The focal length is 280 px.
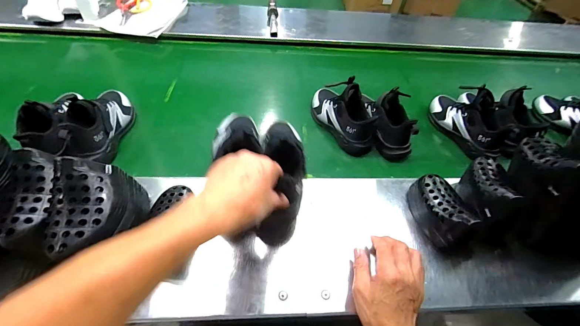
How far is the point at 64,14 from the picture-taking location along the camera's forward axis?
2.765 feet

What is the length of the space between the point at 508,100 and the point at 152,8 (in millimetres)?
1070

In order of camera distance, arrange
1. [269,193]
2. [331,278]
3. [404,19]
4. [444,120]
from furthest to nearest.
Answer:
[404,19]
[444,120]
[331,278]
[269,193]

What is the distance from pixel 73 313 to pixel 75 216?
0.661 feet

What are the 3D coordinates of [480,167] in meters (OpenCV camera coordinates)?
(0.326, 0.008, 0.472)

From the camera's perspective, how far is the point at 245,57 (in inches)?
31.82

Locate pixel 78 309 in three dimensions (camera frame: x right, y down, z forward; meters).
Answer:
(-0.144, 0.100, 0.188)

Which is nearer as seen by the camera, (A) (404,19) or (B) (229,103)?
(B) (229,103)

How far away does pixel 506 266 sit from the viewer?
43.8 cm

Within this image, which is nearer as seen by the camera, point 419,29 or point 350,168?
point 350,168

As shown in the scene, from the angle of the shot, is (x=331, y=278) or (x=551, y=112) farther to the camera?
(x=551, y=112)

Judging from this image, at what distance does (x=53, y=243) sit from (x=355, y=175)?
501 millimetres

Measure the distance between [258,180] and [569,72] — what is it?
1.106 m

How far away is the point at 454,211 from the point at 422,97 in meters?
0.437

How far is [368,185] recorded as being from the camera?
0.569 m

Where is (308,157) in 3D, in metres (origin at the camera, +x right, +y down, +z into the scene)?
(0.041, -0.012, 0.613)

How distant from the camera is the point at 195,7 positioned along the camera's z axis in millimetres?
971

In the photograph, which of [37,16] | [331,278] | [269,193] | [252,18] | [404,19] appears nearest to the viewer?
[269,193]

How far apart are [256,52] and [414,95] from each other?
47.4cm

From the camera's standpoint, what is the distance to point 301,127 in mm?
671

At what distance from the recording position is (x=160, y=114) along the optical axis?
25.97 inches

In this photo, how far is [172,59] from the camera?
79.4 centimetres

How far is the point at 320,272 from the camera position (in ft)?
1.863
